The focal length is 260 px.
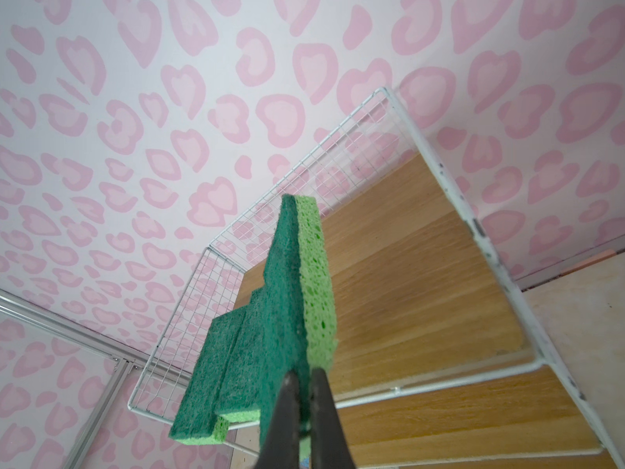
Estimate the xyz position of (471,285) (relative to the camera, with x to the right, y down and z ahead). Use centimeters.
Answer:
(8.8, 2.7, 15.0)

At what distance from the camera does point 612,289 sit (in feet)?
1.396

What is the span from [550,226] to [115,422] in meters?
1.081

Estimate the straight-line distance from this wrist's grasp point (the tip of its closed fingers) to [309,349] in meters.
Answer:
0.013

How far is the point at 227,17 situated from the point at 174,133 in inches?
6.75

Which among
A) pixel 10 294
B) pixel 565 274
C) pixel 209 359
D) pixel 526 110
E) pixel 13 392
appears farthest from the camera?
pixel 10 294

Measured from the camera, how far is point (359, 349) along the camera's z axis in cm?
17.7

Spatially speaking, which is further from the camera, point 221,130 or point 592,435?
point 221,130

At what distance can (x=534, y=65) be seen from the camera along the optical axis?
0.326m

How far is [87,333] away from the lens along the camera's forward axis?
701 millimetres

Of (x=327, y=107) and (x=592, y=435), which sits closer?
(x=592, y=435)

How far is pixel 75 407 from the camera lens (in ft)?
2.098

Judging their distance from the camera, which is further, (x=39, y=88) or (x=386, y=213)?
(x=39, y=88)

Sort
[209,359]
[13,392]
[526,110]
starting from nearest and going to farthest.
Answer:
[209,359] < [526,110] < [13,392]

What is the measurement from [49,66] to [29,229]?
0.346 metres

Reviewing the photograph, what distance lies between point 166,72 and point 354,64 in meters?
0.251

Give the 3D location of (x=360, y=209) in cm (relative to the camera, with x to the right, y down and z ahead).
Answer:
(4.9, -2.3, 27.2)

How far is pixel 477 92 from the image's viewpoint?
0.345m

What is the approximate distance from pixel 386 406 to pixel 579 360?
327 millimetres

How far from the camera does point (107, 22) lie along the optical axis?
31.9 centimetres

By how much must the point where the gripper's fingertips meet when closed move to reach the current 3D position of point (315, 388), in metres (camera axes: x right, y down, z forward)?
(0.005, -0.006, -0.013)

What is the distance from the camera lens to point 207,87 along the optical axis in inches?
14.08

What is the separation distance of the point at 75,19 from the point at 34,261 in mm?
517

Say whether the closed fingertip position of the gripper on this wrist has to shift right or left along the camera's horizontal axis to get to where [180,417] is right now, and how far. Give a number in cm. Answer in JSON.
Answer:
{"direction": "left", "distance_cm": 12.1}

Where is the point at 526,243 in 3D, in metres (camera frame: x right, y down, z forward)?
(0.384, 0.015, 0.487)

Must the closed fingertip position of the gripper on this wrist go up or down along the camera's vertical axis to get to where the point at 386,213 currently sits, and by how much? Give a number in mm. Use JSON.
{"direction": "up", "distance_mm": 69}

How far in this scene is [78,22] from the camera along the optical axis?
318 mm
